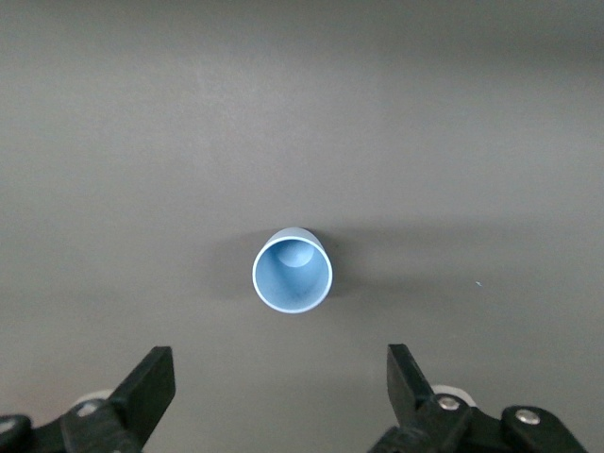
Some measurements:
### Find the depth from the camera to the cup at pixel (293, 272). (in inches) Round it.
I'd say 18 in.

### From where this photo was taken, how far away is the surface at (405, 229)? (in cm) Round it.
Its depth is about 46 cm.

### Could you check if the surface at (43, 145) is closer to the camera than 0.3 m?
No

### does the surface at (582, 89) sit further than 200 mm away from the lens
Yes

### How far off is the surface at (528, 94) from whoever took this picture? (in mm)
It's 426 mm away.

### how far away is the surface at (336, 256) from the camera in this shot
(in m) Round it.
The surface at (336, 256) sits about 0.46 m away.

